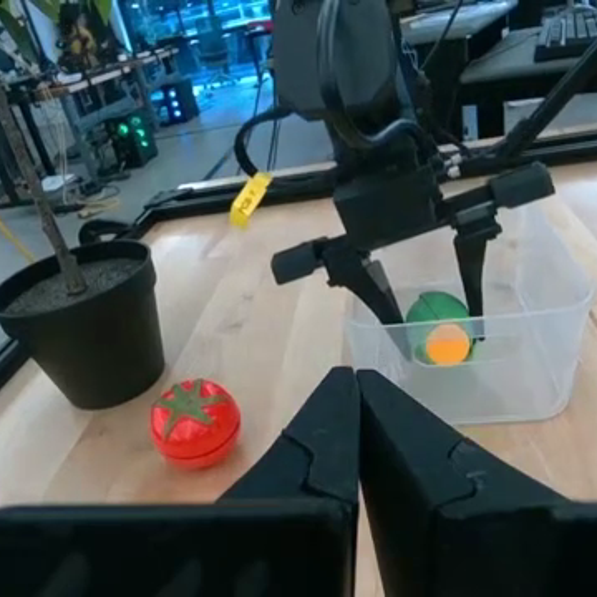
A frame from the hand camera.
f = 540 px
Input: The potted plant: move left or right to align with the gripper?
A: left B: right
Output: B
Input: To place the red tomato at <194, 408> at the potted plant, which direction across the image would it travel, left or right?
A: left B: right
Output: A
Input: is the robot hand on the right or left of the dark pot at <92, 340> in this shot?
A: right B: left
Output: A
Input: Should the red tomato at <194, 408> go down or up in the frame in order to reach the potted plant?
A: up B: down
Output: A
